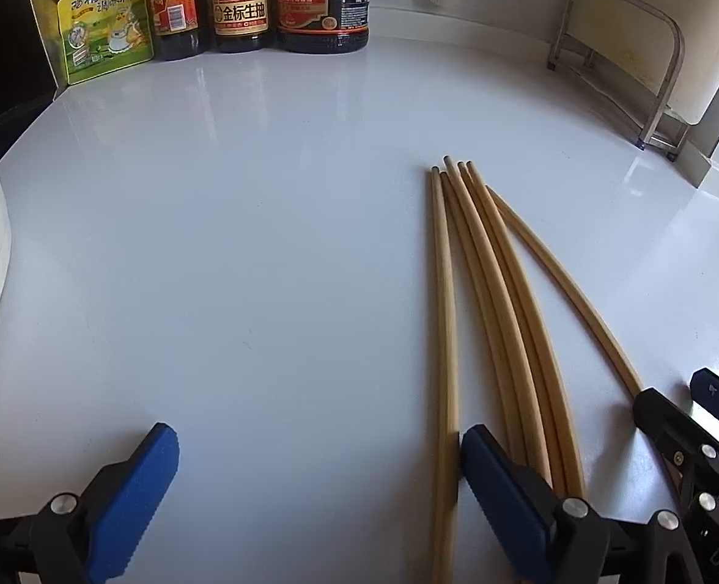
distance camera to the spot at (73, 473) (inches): 3.6
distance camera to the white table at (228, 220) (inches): 6.7
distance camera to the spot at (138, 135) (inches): 8.8
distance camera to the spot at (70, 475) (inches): 3.6
